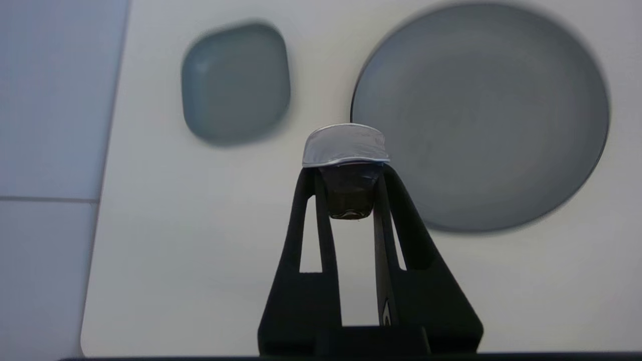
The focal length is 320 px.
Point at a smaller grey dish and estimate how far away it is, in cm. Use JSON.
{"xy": [234, 74], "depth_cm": 38.1}
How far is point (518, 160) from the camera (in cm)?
30.2
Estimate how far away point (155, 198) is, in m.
0.394
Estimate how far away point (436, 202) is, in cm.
31.3
